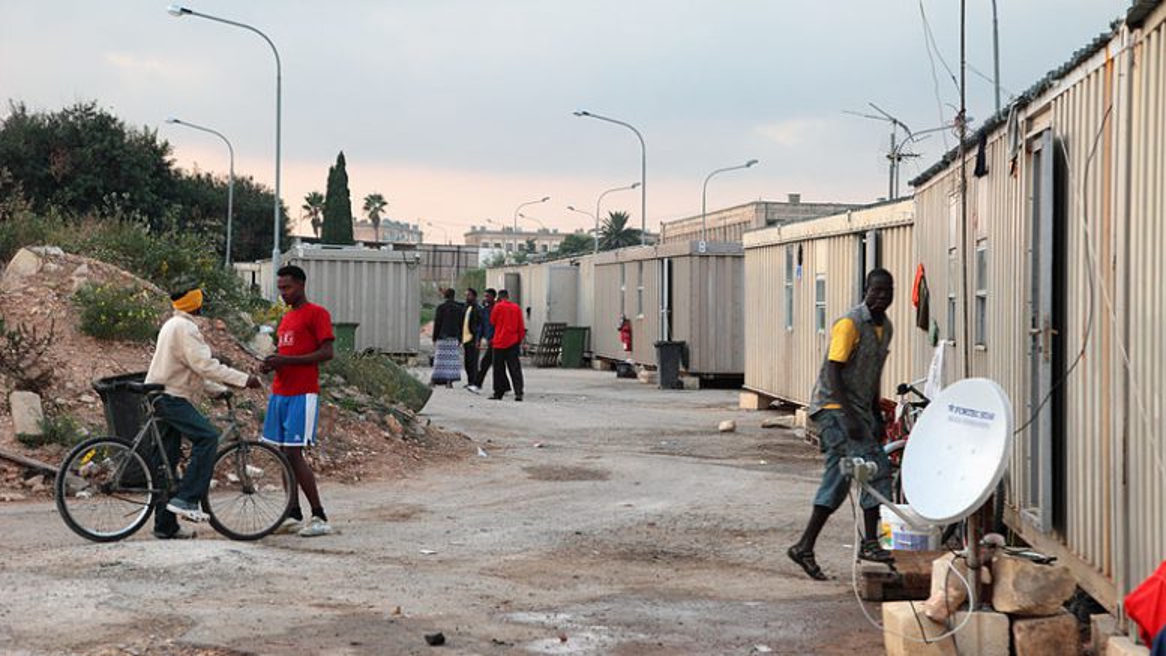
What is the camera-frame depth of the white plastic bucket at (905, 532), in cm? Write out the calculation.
Opposite edges: (878, 531), (940, 531)
True size across the line of sight ≈ 36.2 cm
Size in pixels = 940 - 878 = 62 px
Focal length ≈ 1520 px
Distance from the camera = focal length · true size / size in pixels = 1520 · 36.2 / 62 = 887.5 cm
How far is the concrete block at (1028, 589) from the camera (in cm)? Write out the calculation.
Opposite edges: (992, 584), (1076, 584)
True size across the line of sight ≈ 36.2 cm
Size in pixels = 1076 - 992 = 84 px
Distance from the camera = focal length · true size / size in pixels = 1520 · 36.2 / 84 = 655.0 cm
